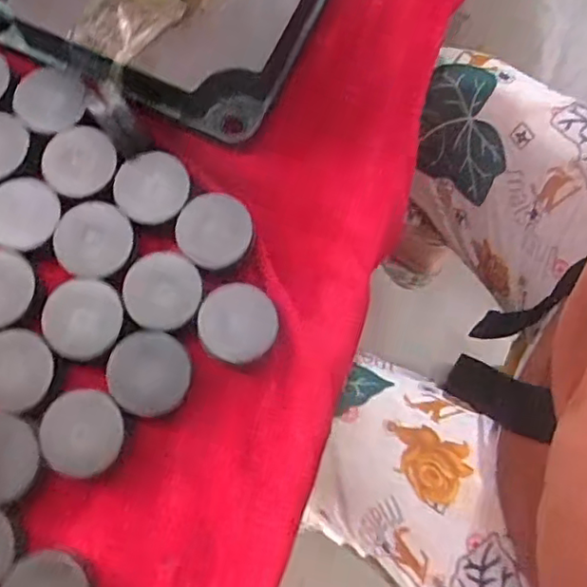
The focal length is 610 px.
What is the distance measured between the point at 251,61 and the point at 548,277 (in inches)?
11.56

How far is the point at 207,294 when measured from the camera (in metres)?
0.255

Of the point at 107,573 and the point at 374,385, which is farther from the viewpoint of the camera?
the point at 374,385

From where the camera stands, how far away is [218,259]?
258 millimetres

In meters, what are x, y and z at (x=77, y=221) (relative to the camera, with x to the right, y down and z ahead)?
(-0.092, -0.031, 0.259)

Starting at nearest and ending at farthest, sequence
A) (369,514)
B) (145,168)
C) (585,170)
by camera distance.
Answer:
(145,168) < (369,514) < (585,170)

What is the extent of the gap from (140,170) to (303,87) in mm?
91

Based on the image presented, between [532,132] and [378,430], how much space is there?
0.782ft

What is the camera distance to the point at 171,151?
27.1 centimetres

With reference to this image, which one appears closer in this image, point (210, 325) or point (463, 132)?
point (210, 325)

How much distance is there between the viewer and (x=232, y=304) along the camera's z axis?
254mm

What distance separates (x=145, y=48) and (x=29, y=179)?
0.076 meters

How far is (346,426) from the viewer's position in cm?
38.9

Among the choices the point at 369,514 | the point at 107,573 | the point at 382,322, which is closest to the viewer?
the point at 107,573

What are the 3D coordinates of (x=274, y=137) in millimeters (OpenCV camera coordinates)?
(-9, -73, 285)

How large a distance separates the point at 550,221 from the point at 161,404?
327mm

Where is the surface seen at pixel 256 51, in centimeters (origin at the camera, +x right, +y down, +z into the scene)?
(-1.7, -11.1, 28.1)

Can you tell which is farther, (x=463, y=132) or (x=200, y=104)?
(x=463, y=132)

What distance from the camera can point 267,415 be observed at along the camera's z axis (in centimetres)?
25.5

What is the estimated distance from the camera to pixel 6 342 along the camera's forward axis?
246 millimetres

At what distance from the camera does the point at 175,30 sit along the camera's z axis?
10.55 inches

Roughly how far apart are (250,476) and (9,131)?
0.183 metres

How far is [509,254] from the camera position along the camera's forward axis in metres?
0.478
